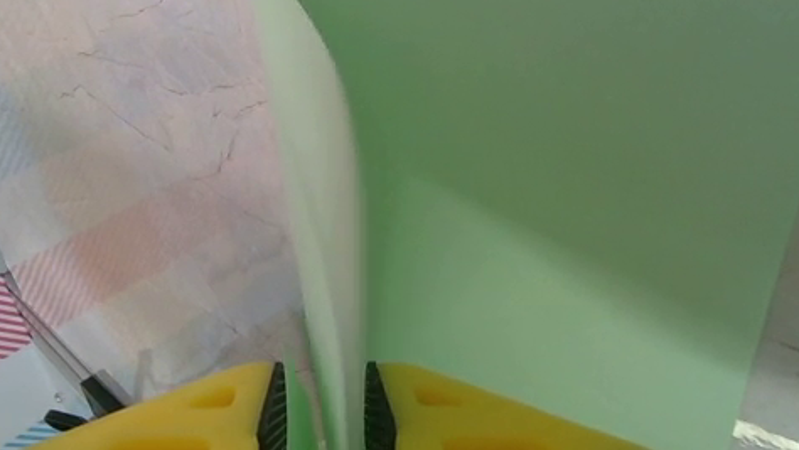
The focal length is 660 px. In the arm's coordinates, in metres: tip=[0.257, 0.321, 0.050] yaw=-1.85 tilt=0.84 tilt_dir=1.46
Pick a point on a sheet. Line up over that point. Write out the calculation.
Sheet: at (575, 177)
Where the gripper would land: (489, 262)
Offset right in the image ~ 0.011 m
Offset up in the image ~ 0.024 m
Image right, in the arm's axes = (cos(yaw), sin(yaw)) = (cos(-1.85), sin(-1.85)) = (-0.276, -0.961)
Image up, in the arm's axes = (-sin(yaw), cos(yaw)) = (0.961, -0.276)
Move = offset right * image right + offset up * image up = 0.011 * (-0.276, -0.961) + 0.024 * (0.961, -0.276) = (0.020, -0.017) m
New position = tip + move = (0.257, 0.321) + (0.020, -0.017) = (0.277, 0.304) m
Distance to move = sqrt(0.020**2 + (-0.017)**2) = 0.026 m
Lined up before the move (within 0.02 m)? 0.026 >= 0.02, so no
